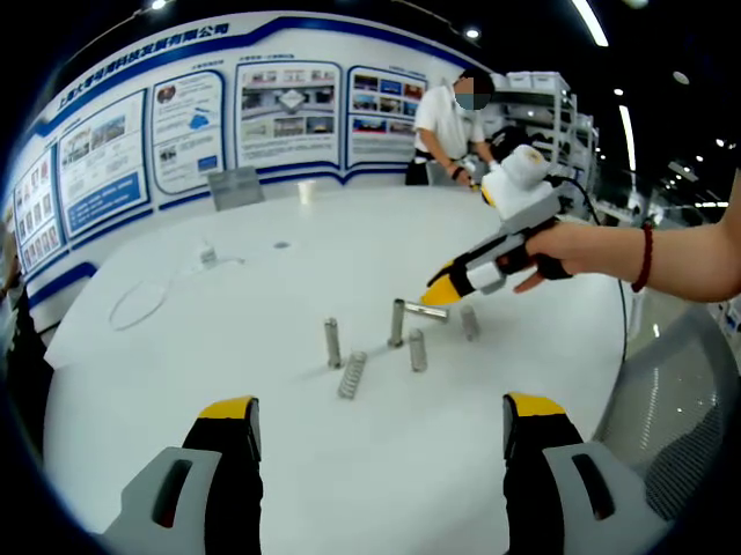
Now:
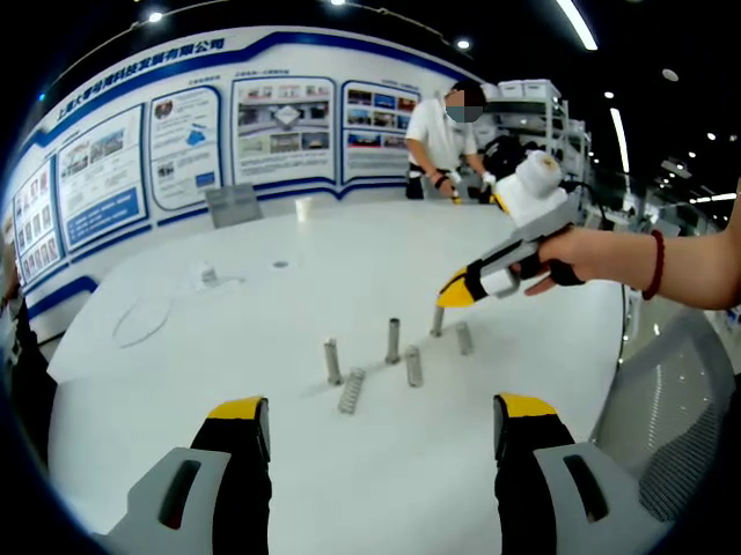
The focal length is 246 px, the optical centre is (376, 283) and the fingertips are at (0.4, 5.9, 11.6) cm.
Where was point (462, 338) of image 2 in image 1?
[467, 322]
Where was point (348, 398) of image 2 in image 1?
[348, 382]
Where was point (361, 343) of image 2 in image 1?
[363, 324]
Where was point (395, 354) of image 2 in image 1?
[398, 337]
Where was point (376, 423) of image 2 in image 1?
[378, 409]
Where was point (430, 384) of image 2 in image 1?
[433, 370]
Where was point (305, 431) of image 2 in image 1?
[303, 417]
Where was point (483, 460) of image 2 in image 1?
[487, 451]
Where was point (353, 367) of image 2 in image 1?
[354, 349]
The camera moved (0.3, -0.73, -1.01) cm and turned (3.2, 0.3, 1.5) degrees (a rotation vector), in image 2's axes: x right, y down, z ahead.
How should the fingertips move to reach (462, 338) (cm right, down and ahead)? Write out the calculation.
Match in image 1: (467, 322)
Lens distortion: small
Without the rotation = (467, 322) rotated by (-3.2, -0.3, -1.5) degrees = (468, 334)
Disparity in x = 468 - 462 = 6 px, too small to triangulate
Depth by eye ≈ 30.0 cm
Right of the camera ≈ 11.1 cm
Down from the camera ≈ 7.1 cm
From the fingertips = (right, down, depth) - fingertips = (11.1, 7.1, 30.0) - (0.4, 5.9, 11.6) = (10.7, 1.2, 18.4) cm
Would the fingertips close on that exact spot? no
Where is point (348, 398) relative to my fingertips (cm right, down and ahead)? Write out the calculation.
Match in image 1: (348, 382)
Lens distortion: small
Without the rotation = (348, 382) rotated by (-3.2, -0.3, -1.5) degrees = (349, 399)
Disparity in x = 349 - 348 = 1 px, too small to triangulate
Depth by eye ≈ 22.9 cm
Right of the camera ≈ -2.9 cm
Down from the camera ≈ 11.7 cm
From the fingertips = (right, down, depth) - fingertips = (-2.9, 11.7, 22.9) - (0.4, 5.9, 11.6) = (-3.3, 5.8, 11.3) cm
Would the fingertips close on that exact spot? no
